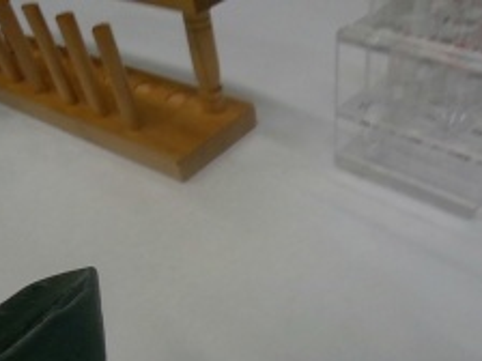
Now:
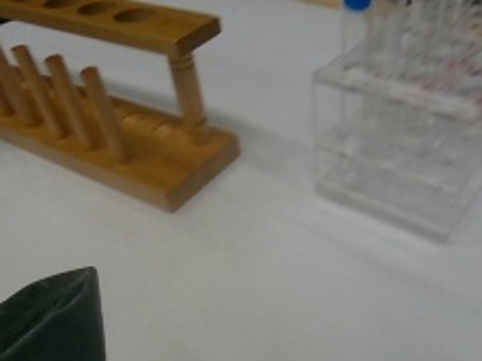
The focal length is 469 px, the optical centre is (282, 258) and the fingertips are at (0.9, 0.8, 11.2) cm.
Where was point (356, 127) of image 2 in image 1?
[380, 96]
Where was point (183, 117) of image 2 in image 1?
[199, 86]
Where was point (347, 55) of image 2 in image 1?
[374, 16]
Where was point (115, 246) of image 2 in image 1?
[122, 215]
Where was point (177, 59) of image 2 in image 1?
[193, 17]
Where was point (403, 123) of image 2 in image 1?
[430, 92]
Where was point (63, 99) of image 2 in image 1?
[76, 67]
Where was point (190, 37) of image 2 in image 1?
out of view
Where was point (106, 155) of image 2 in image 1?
[117, 122]
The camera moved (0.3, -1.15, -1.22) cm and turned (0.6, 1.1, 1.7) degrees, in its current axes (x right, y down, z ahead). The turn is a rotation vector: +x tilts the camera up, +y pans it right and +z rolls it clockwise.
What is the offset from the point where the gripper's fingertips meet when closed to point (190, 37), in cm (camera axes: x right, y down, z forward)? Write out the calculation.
Match in image 1: out of view, so can't triangulate
Depth by eye ≈ 23.0 cm
Right of the camera = (x − centre x) × depth / focal length = (190 − 282) × 23.0 / 469 = -4.5 cm
Down from the camera = (y − centre y) × depth / focal length = (37 − 258) × 23.0 / 469 = -10.8 cm
Offset = (right, down, depth) − fingertips = (-4.5, -10.8, 23.0) − (0.9, 0.8, 11.2) = (-5.4, -11.6, 11.8) cm
Between the fingers? no
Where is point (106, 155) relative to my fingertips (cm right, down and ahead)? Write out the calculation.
Match in image 1: (117, 122)
Lens distortion: small
With the camera's turn undone = (117, 122) rotated by (-0.6, -1.1, -1.7) degrees = (103, 131)
Parallax in y = 131 − 155 = -24 px
Pixels from centre = 131 − 258 = -127 px
Depth = (focal length × move down − pixels from centre × move ahead) / parallax = (469 × (-1.15) − (-127) × (-1.22)) / (-24) = (-539.35 − 154.94) / (-24) = -694.29 / (-24) = 28.9 cm
Right of the camera = (x − centre x) × depth / focal length = (106 − 282) × 28.9 / 469 = -10.8 cm
Down from the camera = (y − centre y) × depth / focal length = (155 − 258) × 28.9 / 469 = -6.3 cm
Offset = (right, down, depth) − fingertips = (-10.8, -6.3, 28.9) − (0.9, 0.8, 11.2) = (-11.7, -7.1, 17.7) cm
Between the fingers? no
